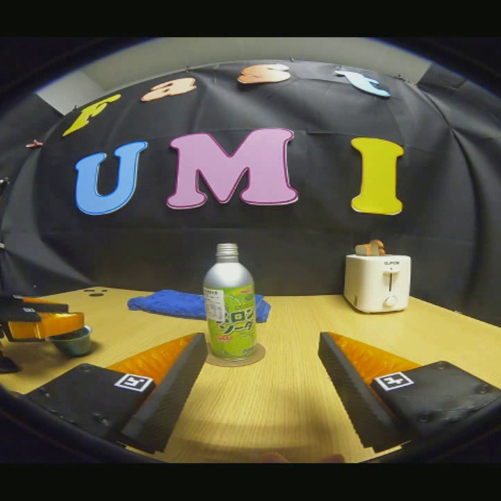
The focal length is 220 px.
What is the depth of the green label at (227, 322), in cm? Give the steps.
Real size ≈ 6.4 cm
Opposite edges: (208, 324), (255, 320)
Apparent size = √((255 − 208)² + (324 − 320)²) = 47 px
Depth = focal length × real size ÷ apparent size = 220 × 6.4 ÷ 47 = 30.0 cm
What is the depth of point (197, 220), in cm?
60.2
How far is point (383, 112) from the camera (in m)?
0.515
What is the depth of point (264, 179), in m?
0.571
